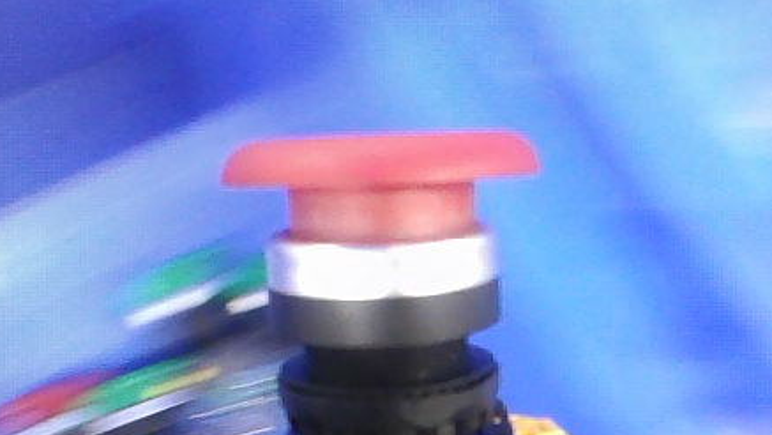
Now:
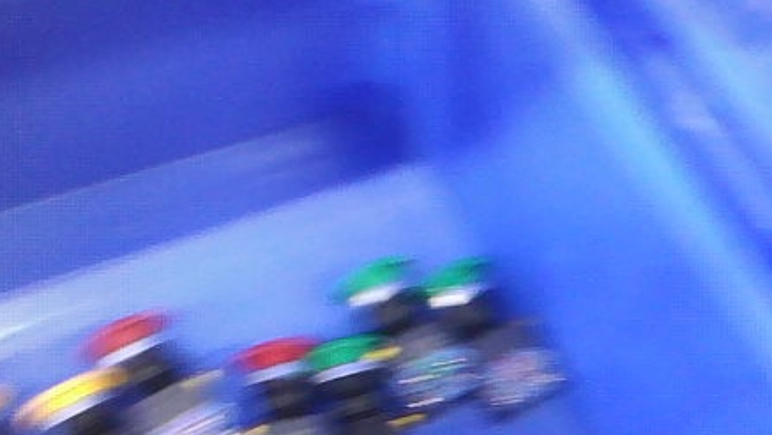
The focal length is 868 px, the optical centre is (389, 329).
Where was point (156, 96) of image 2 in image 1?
out of view
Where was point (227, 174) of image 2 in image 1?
out of view
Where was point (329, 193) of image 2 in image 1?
[94, 177]
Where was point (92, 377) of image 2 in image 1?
out of view
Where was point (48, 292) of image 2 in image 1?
out of view
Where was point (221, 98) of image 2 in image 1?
out of view
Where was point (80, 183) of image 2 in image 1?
out of view
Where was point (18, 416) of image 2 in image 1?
out of view
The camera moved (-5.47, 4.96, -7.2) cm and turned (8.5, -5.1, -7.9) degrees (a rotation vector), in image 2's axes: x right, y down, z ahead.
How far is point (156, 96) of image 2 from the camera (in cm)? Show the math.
Same point in image 1: out of view, so can't triangulate
Estimated depth ≈ 40.8 cm
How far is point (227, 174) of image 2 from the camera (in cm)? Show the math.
Same point in image 1: out of view, so can't triangulate
Estimated depth ≈ 46.1 cm
